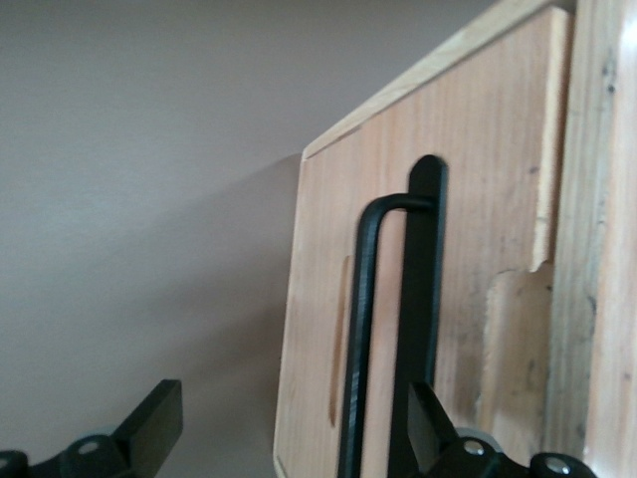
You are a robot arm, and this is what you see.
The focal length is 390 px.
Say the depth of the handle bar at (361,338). 16.9 cm.
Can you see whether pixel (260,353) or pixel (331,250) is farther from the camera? Pixel (260,353).
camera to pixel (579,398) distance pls 11.7 cm.
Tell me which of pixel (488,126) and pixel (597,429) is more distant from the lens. Pixel (488,126).
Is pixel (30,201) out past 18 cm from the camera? Yes.
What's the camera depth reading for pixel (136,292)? 36.5 cm.
